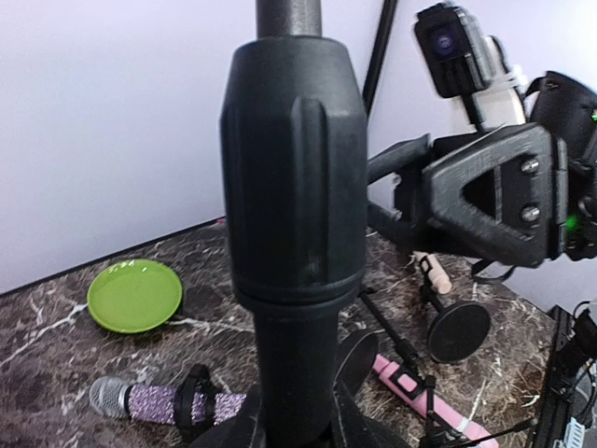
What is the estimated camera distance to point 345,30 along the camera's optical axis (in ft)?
2.204

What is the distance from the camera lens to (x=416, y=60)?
0.725m

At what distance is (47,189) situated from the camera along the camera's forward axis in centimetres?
39.9

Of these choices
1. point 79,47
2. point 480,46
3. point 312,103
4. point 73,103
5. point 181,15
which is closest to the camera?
point 312,103

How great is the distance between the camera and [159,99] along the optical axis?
47.2 cm

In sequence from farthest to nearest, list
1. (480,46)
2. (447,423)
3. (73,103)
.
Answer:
(73,103), (447,423), (480,46)

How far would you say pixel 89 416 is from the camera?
0.281m

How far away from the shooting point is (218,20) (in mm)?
461

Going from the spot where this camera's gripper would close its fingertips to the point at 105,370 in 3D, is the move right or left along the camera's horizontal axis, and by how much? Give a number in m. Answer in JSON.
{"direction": "left", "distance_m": 0.244}

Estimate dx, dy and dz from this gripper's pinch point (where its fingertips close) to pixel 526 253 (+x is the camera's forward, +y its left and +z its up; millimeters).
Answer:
(16, -96, 42)

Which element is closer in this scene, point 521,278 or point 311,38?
point 311,38

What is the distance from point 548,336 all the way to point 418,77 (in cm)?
70.8

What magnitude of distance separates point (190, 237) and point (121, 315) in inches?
8.95

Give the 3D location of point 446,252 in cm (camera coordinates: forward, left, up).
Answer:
(16.9, -8.9, -1.5)

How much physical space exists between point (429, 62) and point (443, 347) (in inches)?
16.63

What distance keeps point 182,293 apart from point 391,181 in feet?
2.138

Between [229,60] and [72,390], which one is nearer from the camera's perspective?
[72,390]

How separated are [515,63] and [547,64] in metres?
0.079

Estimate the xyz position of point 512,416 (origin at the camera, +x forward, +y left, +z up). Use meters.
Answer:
(0.354, -0.348, -0.299)

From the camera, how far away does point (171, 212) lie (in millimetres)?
603

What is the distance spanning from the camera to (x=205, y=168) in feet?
2.015

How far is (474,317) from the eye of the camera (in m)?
0.414

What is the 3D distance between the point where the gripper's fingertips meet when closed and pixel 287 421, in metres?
0.034

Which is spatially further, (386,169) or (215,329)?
(215,329)

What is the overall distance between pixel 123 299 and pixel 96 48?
37.7 cm

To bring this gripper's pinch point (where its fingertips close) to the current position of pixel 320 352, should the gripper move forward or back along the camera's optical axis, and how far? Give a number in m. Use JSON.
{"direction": "back", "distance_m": 0.038}

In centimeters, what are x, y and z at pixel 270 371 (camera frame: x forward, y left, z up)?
(5.6, 0.4, -2.7)
